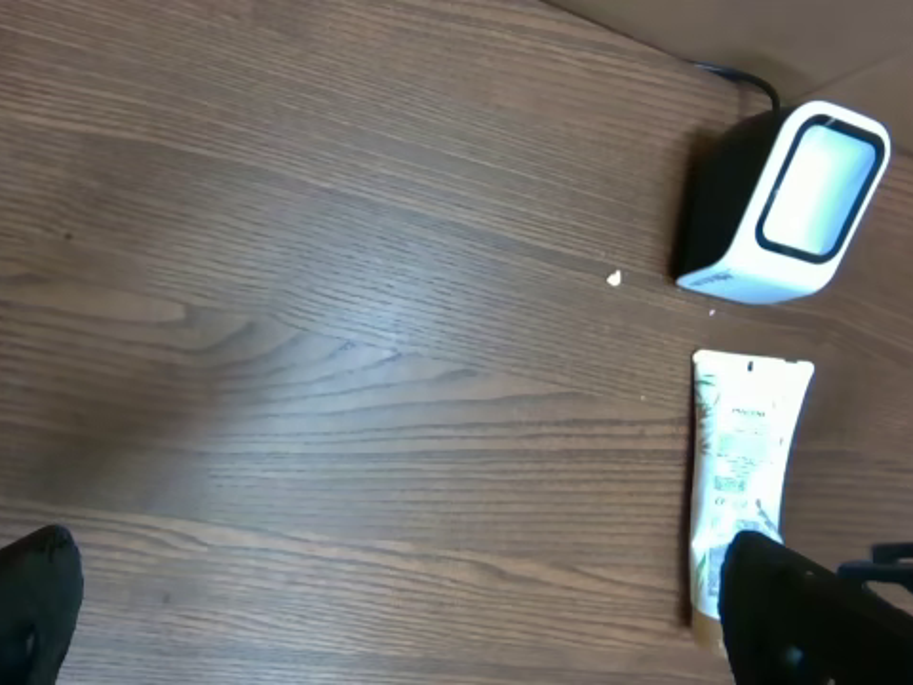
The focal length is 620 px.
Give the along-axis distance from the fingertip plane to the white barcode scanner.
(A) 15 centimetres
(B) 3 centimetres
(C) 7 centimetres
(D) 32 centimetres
(D) 32 centimetres

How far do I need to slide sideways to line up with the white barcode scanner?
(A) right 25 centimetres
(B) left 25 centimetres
(A) right 25 centimetres

